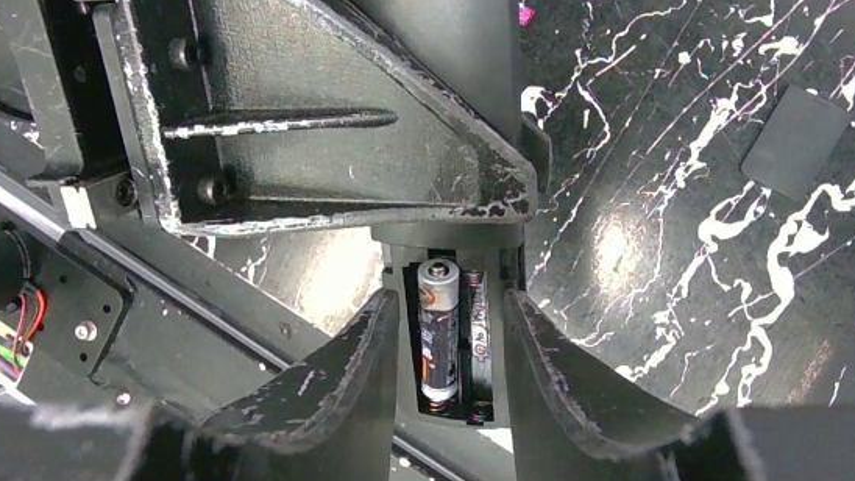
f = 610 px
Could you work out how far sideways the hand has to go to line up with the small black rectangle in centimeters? Right by 18.5 cm.
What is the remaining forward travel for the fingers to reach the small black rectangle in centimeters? 16.6 cm.
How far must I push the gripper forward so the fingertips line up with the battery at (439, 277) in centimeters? 0.5 cm.
